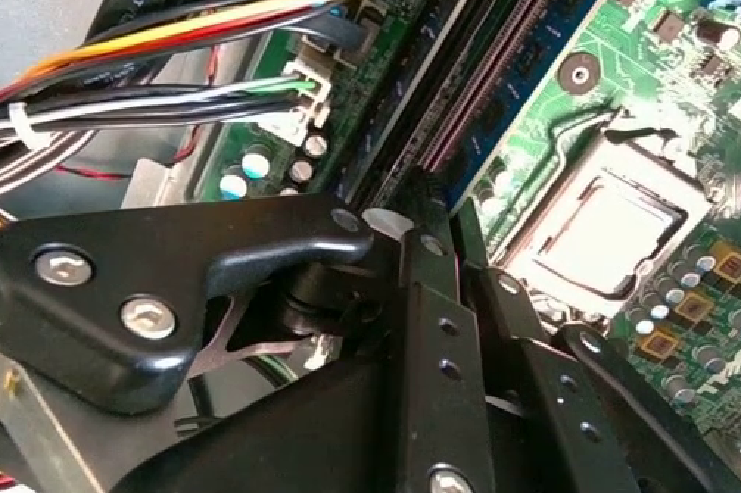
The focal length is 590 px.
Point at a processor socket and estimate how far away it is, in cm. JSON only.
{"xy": [619, 214], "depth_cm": 18.1}
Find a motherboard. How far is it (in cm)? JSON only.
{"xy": [603, 71], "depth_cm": 16.3}
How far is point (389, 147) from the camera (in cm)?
16.2
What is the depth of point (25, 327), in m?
0.067
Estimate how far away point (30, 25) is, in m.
0.169
